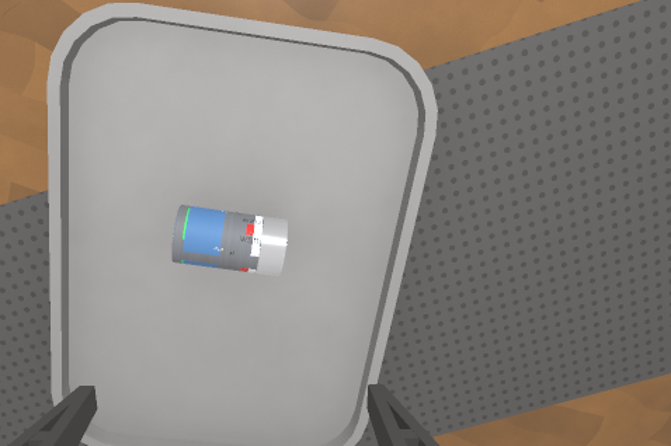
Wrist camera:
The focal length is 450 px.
How far ahead, along the approach direction, is the battery from the gripper fingers? (Unit: meters) Answer: approximately 0.123 metres
How much reach is still needed along the approach axis to get level with the tray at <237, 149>? (Unit: meters) Answer: approximately 0.154 metres
how far left or right do the fingers have to go to be in line with the battery
(Unit: meters) Answer: 0.010 metres left
How far are the gripper fingertips from pixel <604, 63>? (Unit: meters) Answer: approximately 0.276 metres
Lateral offset, tool tip to pixel <463, 425>? (Unit: meters) Answer: 0.152 metres right
Would the jaws have to travel up or down in the wrist-cam image to be aimed directly at the tray? Answer: up
